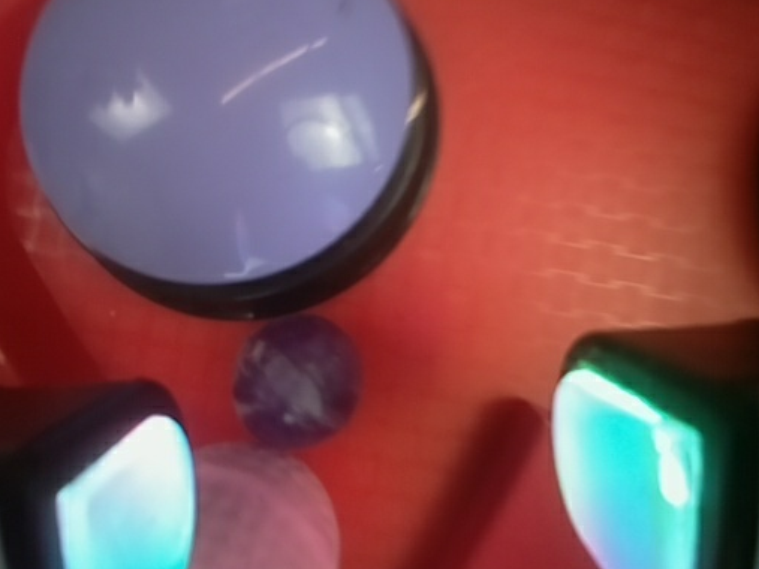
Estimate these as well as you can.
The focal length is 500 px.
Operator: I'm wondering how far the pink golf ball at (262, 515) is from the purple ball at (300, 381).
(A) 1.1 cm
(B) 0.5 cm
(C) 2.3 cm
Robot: C
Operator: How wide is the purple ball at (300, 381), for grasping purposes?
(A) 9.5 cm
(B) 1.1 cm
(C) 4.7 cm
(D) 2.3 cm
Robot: D
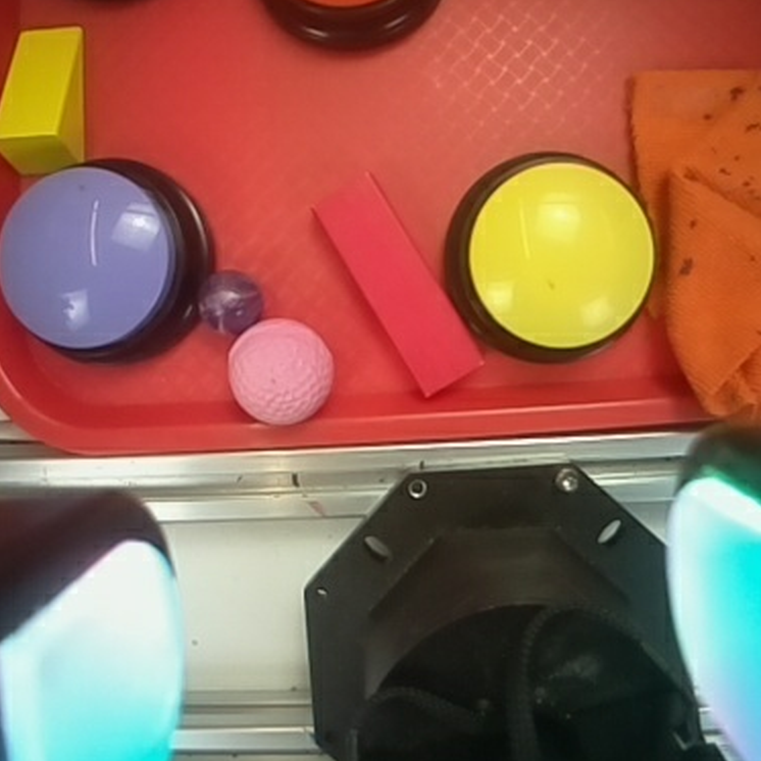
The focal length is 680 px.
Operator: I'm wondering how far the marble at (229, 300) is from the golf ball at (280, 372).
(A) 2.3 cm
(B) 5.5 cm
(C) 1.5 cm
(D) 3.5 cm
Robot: D
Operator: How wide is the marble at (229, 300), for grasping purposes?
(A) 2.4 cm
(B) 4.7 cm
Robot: A
